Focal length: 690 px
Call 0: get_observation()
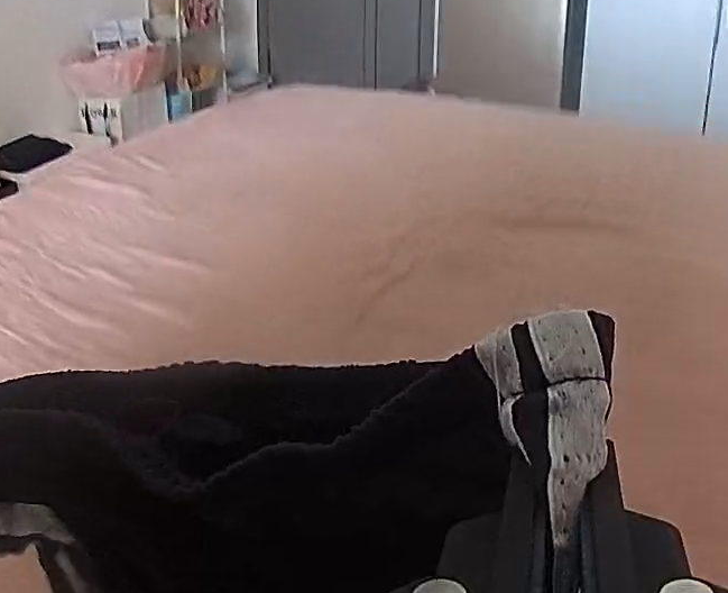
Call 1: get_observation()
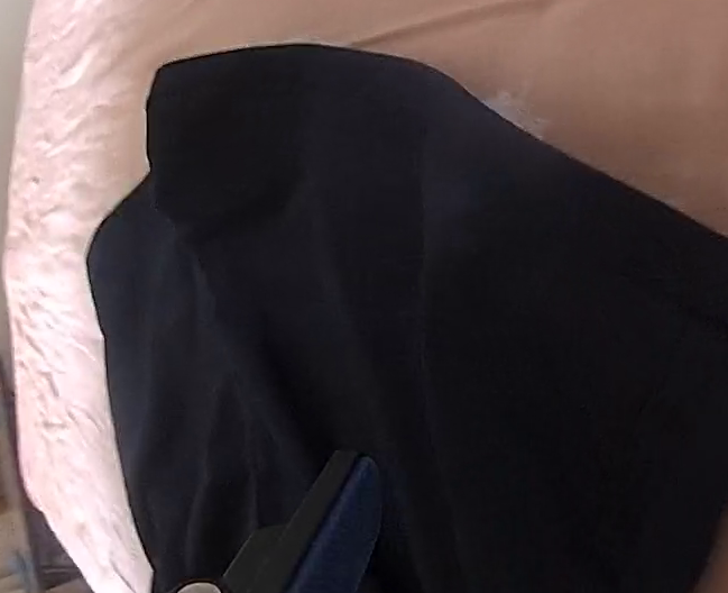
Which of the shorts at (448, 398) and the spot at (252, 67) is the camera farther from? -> The spot at (252, 67), it's more distant.
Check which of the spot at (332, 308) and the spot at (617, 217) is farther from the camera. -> The spot at (332, 308), by depth.
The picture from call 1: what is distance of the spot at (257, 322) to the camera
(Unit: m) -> 0.230 m or so.
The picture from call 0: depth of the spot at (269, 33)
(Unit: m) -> Somewhere near 3.024 m.
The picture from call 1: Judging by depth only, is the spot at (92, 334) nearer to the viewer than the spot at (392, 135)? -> No
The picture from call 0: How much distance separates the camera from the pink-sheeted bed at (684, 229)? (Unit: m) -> 0.742 m from the camera.
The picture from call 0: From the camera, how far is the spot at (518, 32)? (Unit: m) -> It's 2.009 m away.
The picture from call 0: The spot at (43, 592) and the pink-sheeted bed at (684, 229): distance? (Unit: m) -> My estimate is 0.741 m.
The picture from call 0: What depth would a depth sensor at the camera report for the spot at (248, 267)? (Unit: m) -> Looks like 0.729 m.
